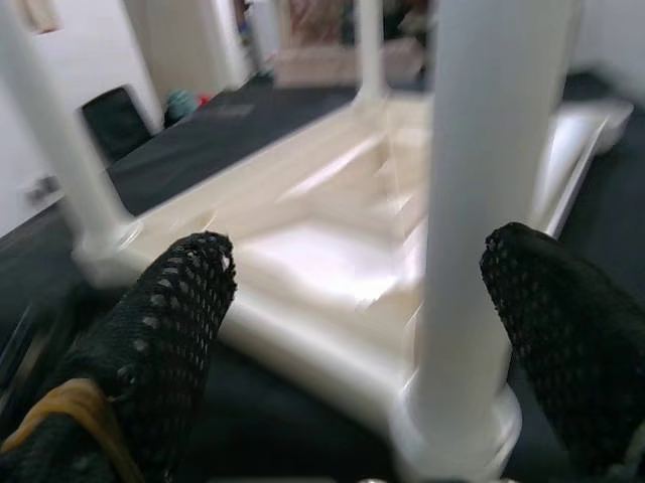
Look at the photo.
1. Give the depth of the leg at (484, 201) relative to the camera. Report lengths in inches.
~4.9 in
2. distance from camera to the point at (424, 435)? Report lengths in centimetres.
~19.3 cm
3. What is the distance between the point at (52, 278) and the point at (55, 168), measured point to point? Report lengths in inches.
~5.0 in
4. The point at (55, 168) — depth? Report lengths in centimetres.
~31.9 cm
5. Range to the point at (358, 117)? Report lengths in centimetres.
~60.9 cm
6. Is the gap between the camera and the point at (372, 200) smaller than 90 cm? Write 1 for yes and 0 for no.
1
